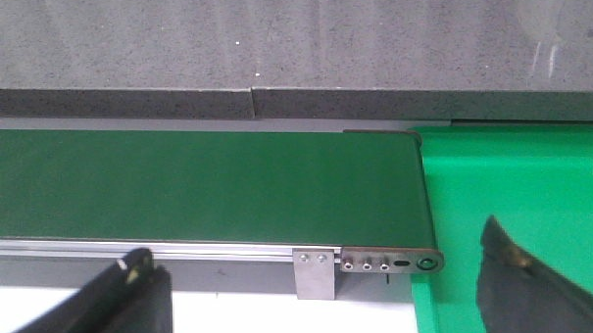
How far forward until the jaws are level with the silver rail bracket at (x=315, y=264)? 239 mm
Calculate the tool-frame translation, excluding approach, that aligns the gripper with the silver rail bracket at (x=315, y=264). 1 mm left; 159 mm down
